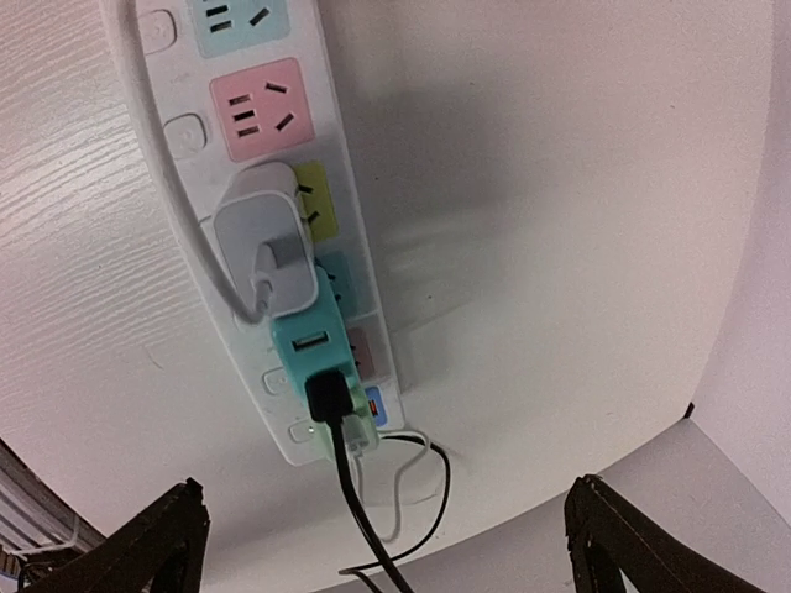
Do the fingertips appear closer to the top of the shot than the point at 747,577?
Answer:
Yes.
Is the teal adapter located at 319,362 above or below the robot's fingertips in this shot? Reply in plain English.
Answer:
The teal adapter located at 319,362 appears above the robot's fingertips in the shot.
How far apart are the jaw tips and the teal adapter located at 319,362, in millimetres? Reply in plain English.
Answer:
69 millimeters.
